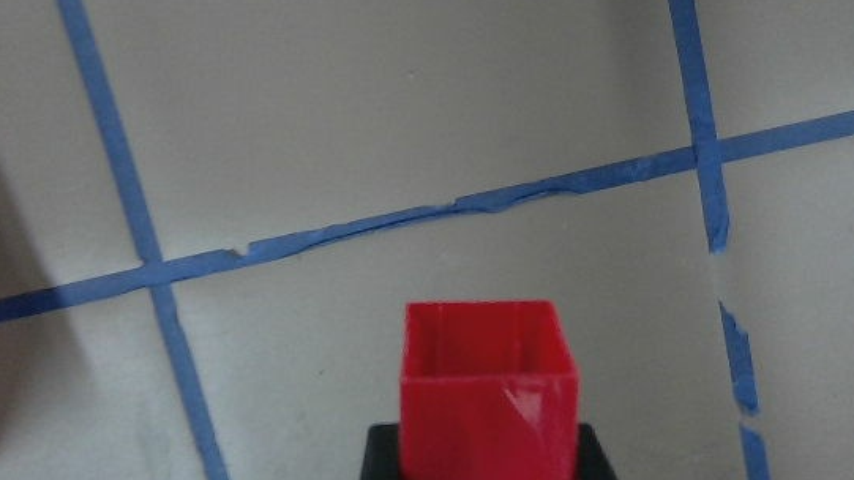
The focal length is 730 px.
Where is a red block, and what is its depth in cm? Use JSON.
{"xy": [488, 433], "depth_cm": 13.0}
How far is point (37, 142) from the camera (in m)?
0.293
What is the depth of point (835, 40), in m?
0.289
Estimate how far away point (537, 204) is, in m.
0.300
